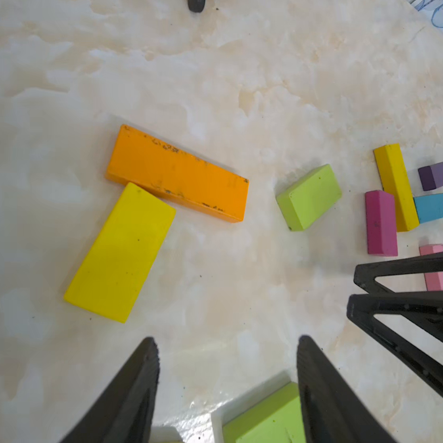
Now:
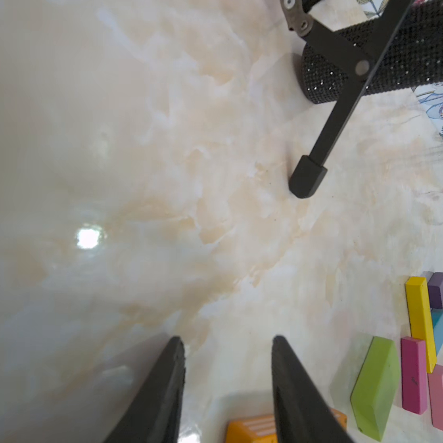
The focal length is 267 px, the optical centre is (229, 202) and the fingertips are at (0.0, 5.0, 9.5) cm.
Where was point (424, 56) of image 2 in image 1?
out of view
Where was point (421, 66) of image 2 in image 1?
out of view
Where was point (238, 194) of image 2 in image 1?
out of view
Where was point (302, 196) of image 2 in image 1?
[197, 11]
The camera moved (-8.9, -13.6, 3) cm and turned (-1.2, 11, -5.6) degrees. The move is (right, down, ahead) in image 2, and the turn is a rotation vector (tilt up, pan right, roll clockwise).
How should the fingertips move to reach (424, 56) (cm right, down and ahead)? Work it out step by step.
Match in image 1: out of view, so can't triangulate
Depth by eye ~ 13.4 cm
Right of the camera ~ 9.8 cm
Down from the camera ~ -6.9 cm
From the fingertips = (right, down, depth) - fingertips = (9.8, -6.9, 13.4) - (0.0, 5.0, 9.5) = (9.8, -11.9, 3.9) cm
Is that point where the fingertips would close? no
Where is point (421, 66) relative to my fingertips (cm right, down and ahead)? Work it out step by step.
Match in image 1: out of view, so can't triangulate
Depth by eye ~ 13.7 cm
Right of the camera ~ 9.9 cm
Down from the camera ~ -6.6 cm
From the fingertips = (right, down, depth) - fingertips = (9.9, -6.6, 13.7) - (0.0, 5.0, 9.5) = (9.9, -11.6, 4.2) cm
Is that point where the fingertips would close? no
